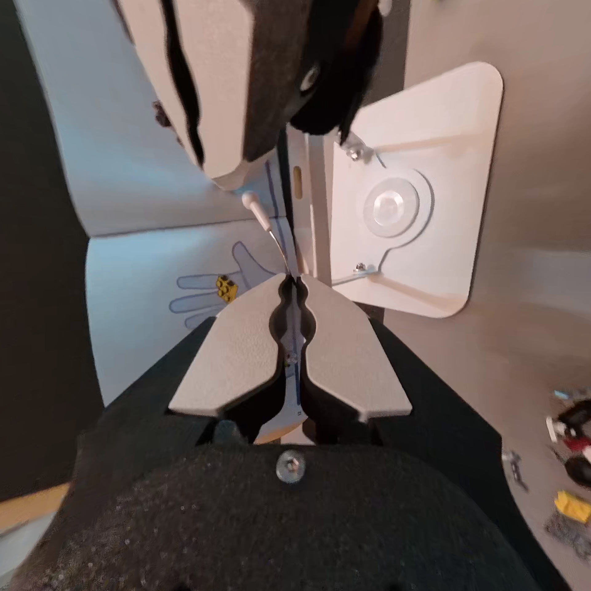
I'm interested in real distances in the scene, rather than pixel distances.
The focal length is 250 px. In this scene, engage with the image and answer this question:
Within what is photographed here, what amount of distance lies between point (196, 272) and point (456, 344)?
0.845ft

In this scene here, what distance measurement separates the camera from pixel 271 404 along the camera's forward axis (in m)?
0.07

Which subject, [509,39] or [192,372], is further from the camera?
[509,39]

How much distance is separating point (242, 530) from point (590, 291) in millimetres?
271

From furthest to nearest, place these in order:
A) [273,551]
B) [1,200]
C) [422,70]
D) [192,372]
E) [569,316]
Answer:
[422,70]
[569,316]
[1,200]
[192,372]
[273,551]

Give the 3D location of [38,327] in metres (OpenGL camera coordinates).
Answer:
(-0.123, -0.015, -0.119)

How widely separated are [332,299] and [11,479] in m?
0.18

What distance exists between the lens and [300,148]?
13.8 cm

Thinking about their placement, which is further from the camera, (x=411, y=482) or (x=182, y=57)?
(x=182, y=57)

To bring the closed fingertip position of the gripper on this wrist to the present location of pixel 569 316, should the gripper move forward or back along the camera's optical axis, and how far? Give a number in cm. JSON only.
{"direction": "forward", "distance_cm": 5.0}

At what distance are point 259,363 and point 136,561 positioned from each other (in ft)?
0.15

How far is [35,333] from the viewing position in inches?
4.68

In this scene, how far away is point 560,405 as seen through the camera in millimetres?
205

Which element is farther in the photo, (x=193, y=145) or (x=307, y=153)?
(x=307, y=153)

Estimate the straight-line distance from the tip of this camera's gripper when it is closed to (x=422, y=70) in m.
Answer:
0.26

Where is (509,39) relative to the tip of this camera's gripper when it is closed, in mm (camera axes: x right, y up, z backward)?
(169, 191, -50)

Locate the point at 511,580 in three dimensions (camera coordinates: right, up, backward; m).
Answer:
(0.032, -0.043, -0.037)

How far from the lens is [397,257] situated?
0.28 metres

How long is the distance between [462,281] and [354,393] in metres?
0.23

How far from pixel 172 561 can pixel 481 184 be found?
0.29m

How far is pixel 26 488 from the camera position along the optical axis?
127 millimetres

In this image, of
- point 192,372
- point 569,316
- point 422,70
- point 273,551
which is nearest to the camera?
point 273,551

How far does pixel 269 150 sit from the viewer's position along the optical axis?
3.61 inches

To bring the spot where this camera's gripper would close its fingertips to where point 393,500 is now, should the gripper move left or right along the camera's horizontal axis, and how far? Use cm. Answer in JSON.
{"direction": "right", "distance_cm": 1.9}

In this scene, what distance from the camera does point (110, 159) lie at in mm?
115

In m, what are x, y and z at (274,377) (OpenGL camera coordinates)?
(-0.006, -0.024, -0.071)

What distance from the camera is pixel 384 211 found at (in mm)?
275
